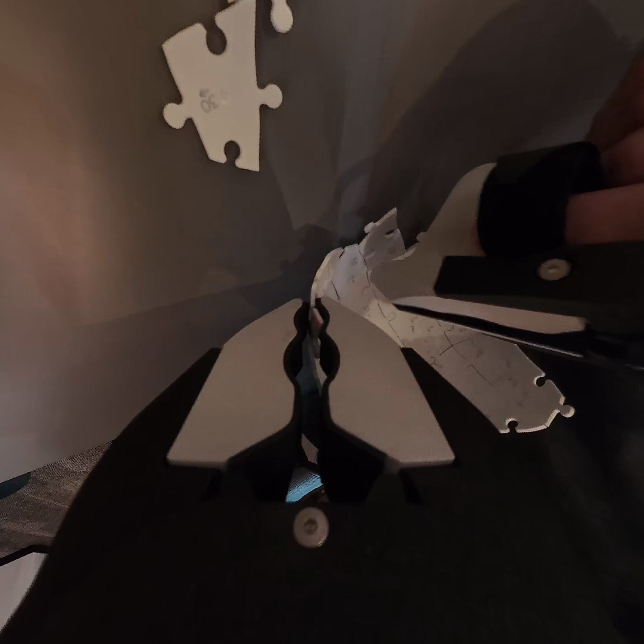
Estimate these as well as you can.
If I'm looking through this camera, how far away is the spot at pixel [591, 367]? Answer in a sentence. Relative to the camera, the spot at pixel [591, 367] sits at a depth of 28.9 cm.
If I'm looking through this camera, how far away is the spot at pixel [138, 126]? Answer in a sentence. Relative to the camera, the spot at pixel [138, 126] sits at a depth of 8.3 cm.
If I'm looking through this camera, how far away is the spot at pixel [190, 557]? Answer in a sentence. Relative to the camera, the spot at pixel [190, 557] sits at a depth of 4.5 cm.
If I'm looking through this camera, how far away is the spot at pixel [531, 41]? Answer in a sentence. Relative to the camera, the spot at pixel [531, 41] sits at a depth of 11.8 cm.
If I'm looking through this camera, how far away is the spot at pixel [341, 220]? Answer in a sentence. Relative to the camera, the spot at pixel [341, 220] sits at a depth of 13.9 cm.
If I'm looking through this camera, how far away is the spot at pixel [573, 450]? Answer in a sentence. Relative to the camera, the spot at pixel [573, 450] sits at a depth of 28.3 cm.
